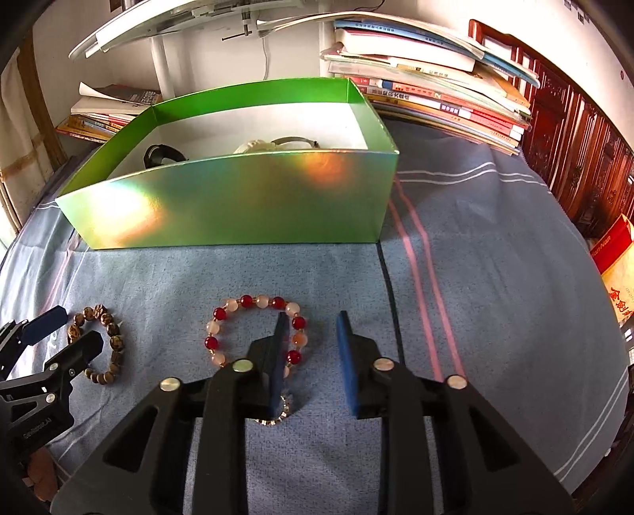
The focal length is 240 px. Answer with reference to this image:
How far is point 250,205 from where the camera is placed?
0.139 m

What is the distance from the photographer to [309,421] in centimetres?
10.3

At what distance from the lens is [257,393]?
0.068 metres

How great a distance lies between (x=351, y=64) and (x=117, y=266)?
34.7 centimetres

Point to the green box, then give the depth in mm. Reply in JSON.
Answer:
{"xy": [238, 206], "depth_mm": 140}

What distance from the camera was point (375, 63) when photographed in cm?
23.0

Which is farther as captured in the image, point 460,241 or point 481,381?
point 460,241

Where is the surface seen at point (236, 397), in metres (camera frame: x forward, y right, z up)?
(0.062, -0.023, -0.042)

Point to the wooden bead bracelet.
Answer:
[116,342]

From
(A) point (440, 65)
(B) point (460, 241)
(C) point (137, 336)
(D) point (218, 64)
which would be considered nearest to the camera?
(C) point (137, 336)

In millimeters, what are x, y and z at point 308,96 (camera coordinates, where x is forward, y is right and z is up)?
(252, -6, 196)

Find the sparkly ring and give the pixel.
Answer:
[274,414]

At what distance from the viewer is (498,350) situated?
0.116 m

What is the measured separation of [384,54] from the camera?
20.3cm

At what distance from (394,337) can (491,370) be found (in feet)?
0.233

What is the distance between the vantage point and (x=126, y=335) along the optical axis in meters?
0.127

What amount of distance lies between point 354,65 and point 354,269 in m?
0.268

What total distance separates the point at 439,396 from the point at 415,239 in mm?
121

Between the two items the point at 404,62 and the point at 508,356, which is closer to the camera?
the point at 508,356

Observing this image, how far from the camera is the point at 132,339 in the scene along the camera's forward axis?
0.412 feet
